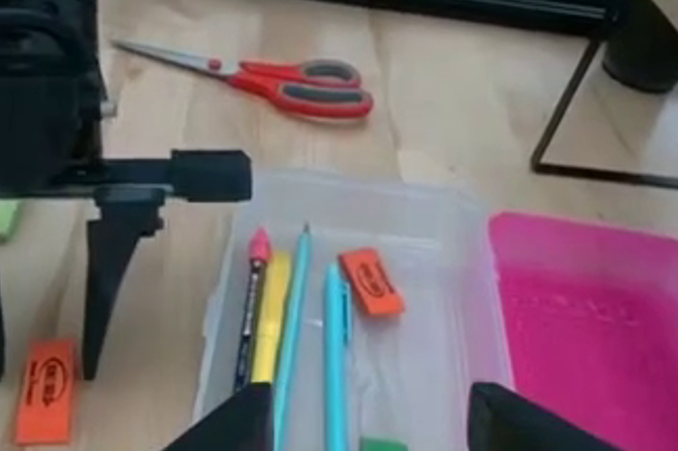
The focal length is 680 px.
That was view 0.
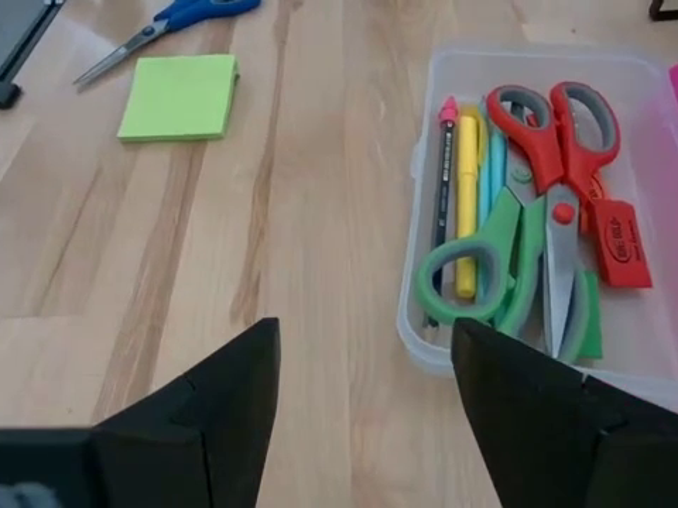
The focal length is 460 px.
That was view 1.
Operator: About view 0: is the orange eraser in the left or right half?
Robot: left
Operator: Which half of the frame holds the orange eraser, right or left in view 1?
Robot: right
